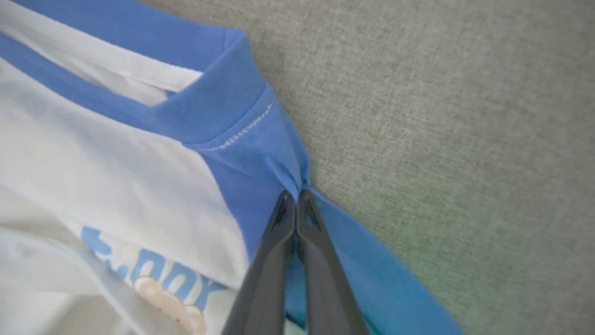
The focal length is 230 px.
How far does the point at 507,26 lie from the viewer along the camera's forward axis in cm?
8.0

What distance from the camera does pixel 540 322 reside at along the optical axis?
0.086 metres

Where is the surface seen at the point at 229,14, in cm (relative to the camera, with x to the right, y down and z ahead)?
(-2.9, -6.8, 10.0)

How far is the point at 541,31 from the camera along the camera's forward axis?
0.078m

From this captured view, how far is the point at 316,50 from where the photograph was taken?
9.5 cm

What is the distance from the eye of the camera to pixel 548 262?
0.082m

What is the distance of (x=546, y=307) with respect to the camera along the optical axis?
0.276 feet

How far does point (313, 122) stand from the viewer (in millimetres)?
97

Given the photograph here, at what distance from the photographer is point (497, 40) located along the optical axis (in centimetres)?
8.1

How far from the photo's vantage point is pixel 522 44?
80 mm

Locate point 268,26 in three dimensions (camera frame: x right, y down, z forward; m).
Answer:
(-0.012, -0.060, 0.097)
